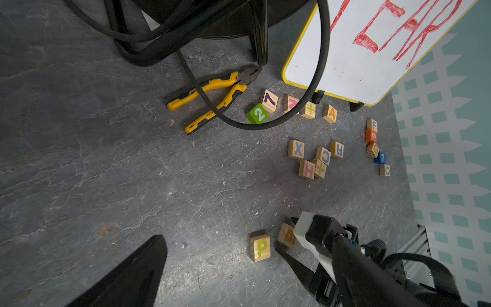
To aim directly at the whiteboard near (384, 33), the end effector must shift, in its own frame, up.
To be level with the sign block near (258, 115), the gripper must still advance 22 centimeters.
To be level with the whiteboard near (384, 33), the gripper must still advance 31 centimeters.
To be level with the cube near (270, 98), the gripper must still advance 25 centimeters.
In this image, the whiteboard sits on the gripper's right.
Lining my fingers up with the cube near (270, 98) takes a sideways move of 4 centimeters right.
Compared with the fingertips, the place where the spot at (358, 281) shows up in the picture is lower.
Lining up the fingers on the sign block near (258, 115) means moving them 2 centimeters right and 0 centimeters up.
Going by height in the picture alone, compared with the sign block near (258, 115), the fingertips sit lower.
